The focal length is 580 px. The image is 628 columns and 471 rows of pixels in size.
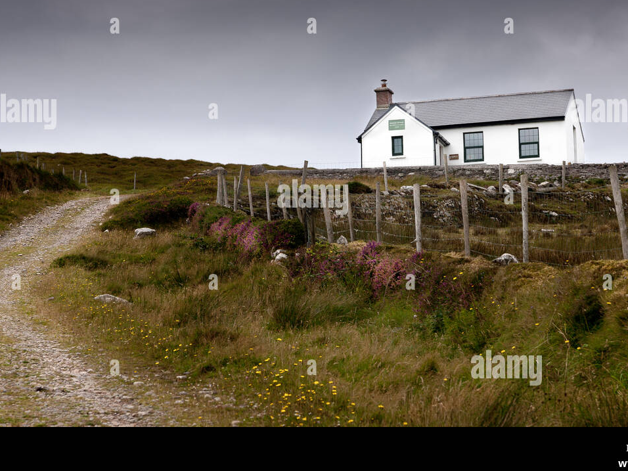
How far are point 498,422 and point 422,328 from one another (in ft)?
13.5

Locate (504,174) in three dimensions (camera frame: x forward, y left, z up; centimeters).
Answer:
(3698, -1211, 389)

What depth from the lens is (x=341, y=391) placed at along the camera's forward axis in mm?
6736

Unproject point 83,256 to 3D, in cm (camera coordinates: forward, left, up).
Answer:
(1771, 704, -64)

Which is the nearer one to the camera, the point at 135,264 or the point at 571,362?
the point at 571,362

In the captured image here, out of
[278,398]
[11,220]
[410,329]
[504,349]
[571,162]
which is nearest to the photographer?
[278,398]

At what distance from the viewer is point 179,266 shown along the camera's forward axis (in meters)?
15.7

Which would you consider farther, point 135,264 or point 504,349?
point 135,264

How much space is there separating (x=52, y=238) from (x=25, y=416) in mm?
18238

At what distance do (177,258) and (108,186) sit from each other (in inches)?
1316

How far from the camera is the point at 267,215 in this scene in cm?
2149

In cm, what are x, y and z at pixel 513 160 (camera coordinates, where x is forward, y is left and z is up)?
(3993, -1371, 515)

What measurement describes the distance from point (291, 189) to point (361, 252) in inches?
418

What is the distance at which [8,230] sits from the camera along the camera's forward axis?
23972 millimetres

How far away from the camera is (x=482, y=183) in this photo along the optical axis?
3367cm

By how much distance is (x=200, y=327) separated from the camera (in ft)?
31.9

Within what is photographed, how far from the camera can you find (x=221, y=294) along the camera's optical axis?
12545 mm

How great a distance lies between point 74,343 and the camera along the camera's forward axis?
9774mm

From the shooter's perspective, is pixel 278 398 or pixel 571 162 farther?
pixel 571 162

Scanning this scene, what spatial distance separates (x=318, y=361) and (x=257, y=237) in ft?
28.5

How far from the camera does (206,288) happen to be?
1323 cm

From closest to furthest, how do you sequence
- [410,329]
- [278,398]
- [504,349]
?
[278,398], [504,349], [410,329]

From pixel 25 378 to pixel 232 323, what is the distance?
3.45 meters
